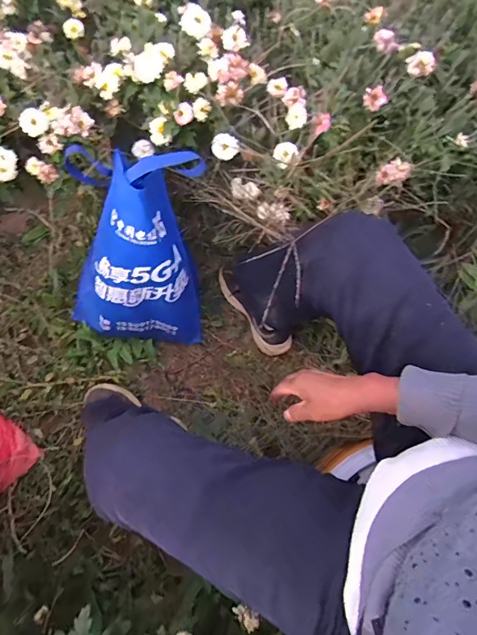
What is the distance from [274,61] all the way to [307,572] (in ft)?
2.640

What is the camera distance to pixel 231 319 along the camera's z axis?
961 mm

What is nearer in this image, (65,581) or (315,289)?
(315,289)

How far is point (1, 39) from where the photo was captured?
62.3 centimetres

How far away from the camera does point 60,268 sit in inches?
35.21

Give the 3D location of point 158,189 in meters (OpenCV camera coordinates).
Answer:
(-0.144, -0.232, 0.681)

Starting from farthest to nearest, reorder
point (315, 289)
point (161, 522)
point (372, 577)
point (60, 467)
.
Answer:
point (60, 467) > point (315, 289) > point (161, 522) > point (372, 577)

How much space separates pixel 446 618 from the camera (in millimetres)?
269

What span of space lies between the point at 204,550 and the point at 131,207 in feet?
1.529

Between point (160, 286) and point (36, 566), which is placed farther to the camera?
point (36, 566)

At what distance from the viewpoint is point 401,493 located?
1.444 ft

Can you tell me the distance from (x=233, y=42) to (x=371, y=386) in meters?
0.566

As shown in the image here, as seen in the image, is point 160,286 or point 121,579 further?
point 121,579

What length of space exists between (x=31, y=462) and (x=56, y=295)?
0.384 m

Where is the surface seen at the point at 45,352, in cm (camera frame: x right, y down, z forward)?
(-43.9, 7.8, 86.6)

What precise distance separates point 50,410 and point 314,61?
867mm

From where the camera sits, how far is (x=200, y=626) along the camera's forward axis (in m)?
0.592

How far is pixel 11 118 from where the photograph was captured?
0.678 m

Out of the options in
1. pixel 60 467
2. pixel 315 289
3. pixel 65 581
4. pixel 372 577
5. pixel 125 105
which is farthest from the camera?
pixel 60 467

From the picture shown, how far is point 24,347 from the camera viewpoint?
843 millimetres

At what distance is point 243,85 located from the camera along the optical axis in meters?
0.630

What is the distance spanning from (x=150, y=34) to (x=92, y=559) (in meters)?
1.049

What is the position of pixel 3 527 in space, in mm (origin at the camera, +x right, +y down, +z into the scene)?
(-507, 449, 844)
